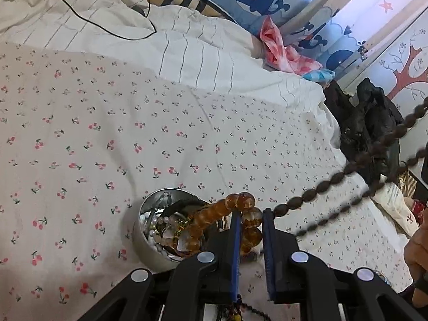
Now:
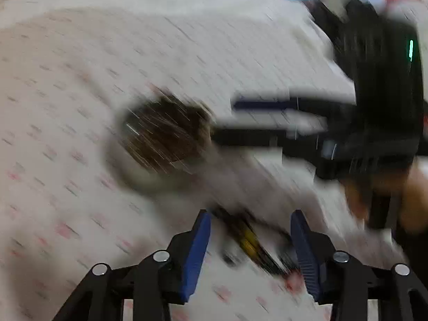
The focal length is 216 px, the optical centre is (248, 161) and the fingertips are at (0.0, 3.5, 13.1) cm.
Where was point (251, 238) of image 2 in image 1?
[237, 317]
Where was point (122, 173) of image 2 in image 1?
[138, 251]
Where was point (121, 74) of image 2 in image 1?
[144, 151]
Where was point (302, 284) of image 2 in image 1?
out of view
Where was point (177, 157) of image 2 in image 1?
[187, 248]
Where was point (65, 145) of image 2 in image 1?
[90, 215]
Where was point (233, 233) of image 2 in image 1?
[223, 312]
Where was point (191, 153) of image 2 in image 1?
[199, 246]
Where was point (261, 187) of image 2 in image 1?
[252, 276]
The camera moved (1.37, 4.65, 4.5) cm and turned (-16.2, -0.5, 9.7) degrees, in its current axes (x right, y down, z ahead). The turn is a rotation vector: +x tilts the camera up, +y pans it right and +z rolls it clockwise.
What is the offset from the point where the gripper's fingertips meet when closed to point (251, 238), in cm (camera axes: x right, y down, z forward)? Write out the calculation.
In image 1: (237, 317)
Lens distortion: too large to triangulate
Estimated depth ≈ 21.5 cm
Right of the camera ≈ 0.3 cm
Down from the camera ≈ 8.0 cm
Offset = (right, down, depth) - fingertips = (0.3, 8.0, 21.5) - (0.0, 3.5, 13.1) = (0.3, 4.5, 8.4) cm
Would the fingertips close on that exact spot? no
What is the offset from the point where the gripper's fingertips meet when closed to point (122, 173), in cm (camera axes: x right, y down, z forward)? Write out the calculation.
In image 1: (138, 251)
Lens distortion: large, but it mostly cancels out here
With the camera's turn undone = (138, 251) rotated by (16.2, 0.5, -9.7) degrees = (160, 201)
Parallax in x = 160 - 122 = 38 px
Pixels from centre = 160 - 248 = -88 px
Depth = (focal length · move right - pixels from centre · move ahead) / parallax = (216 · 1.37 - (-88) · 4.5) / 38 = (295.92 - (-396)) / 38 = 691.92 / 38 = 18.2 cm
Right of the camera ≈ -12.2 cm
Down from the camera ≈ 1.1 cm
Offset = (right, down, depth) - fingertips = (-12.2, 1.1, 18.2) - (0.0, 3.5, 13.1) = (-12.2, -2.4, 5.1) cm
Would the fingertips close on that exact spot? no
